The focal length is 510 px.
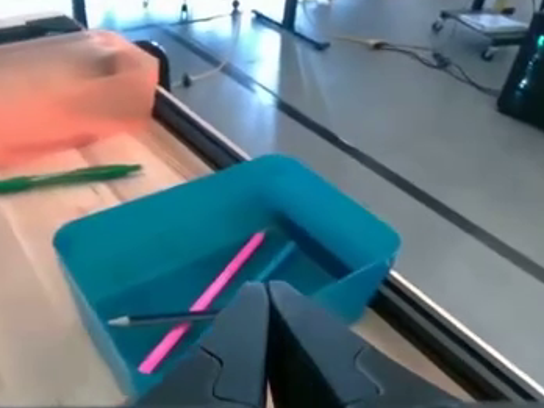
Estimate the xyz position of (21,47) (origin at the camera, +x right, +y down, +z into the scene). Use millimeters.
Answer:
(-267, -166, 514)

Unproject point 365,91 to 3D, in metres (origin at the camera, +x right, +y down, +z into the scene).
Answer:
(0.490, -0.602, 2.787)

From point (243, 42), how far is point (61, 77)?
2.788 m

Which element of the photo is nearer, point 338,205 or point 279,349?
point 279,349

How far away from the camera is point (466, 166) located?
7.455 ft

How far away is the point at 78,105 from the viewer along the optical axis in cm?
46.0

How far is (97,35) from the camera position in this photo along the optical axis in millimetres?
570

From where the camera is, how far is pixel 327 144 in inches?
90.53

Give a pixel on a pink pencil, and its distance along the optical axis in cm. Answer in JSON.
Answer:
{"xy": [210, 296], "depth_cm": 34.6}

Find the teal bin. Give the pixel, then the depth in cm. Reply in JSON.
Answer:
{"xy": [158, 254], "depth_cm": 35.7}

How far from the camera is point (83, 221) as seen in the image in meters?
0.301

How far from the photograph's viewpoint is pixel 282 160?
377 millimetres

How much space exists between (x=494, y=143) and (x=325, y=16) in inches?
69.71

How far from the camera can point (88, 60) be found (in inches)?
22.22

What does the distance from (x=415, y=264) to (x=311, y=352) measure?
5.701ft

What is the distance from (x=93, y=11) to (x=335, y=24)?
1.675 metres

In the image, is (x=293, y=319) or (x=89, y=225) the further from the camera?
(x=89, y=225)

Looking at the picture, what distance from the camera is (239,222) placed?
39.0cm

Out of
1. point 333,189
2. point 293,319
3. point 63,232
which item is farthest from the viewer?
point 333,189
